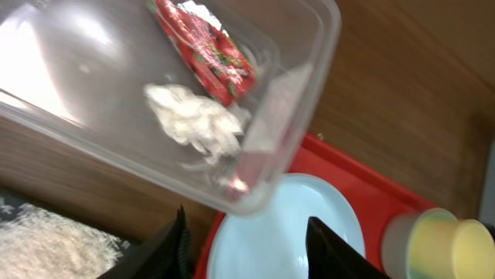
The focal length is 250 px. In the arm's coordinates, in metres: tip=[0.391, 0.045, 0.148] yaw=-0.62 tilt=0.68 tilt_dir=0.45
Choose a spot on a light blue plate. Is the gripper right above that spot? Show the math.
Light blue plate: at (258, 249)
Going straight down, the gripper lands at: (209, 207)
Error right in the image ≈ 0.076 m
Error up in the image ≈ -0.058 m
Image right, in the arm's axes = (cos(yaw), sin(yaw)) = (cos(-0.62), sin(-0.62)) = (0.814, -0.581)
Image up, in the arm's axes = (-sin(yaw), cos(yaw)) = (0.581, 0.814)
Move = error right × image right + error up × image up = 0.076 × (0.814, -0.581) + (-0.058) × (0.581, 0.814) = (0.028, -0.091) m
Goal = tip + move = (0.391, 0.045) + (0.028, -0.091) = (0.419, -0.046) m
Length of the move = √(0.028² + (-0.091)²) = 0.095 m
Lined up (within 0.02 m)? 0.095 ≥ 0.02, so no
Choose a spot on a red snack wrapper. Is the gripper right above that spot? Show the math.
Red snack wrapper: at (220, 67)
Going straight down, the gripper lands at: (209, 207)
Error right in the image ≈ 0.026 m
Error up in the image ≈ 0.125 m
Image right, in the arm's axes = (cos(yaw), sin(yaw)) = (cos(-0.62), sin(-0.62)) = (0.814, -0.581)
Image up, in the arm's axes = (-sin(yaw), cos(yaw)) = (0.581, 0.814)
Move = error right × image right + error up × image up = 0.026 × (0.814, -0.581) + 0.125 × (0.581, 0.814) = (0.094, 0.087) m
Goal = tip + move = (0.391, 0.045) + (0.094, 0.087) = (0.485, 0.132) m
Length of the move = √(0.094² + 0.087²) = 0.128 m
Lined up (within 0.02 m)? 0.128 ≥ 0.02, so no
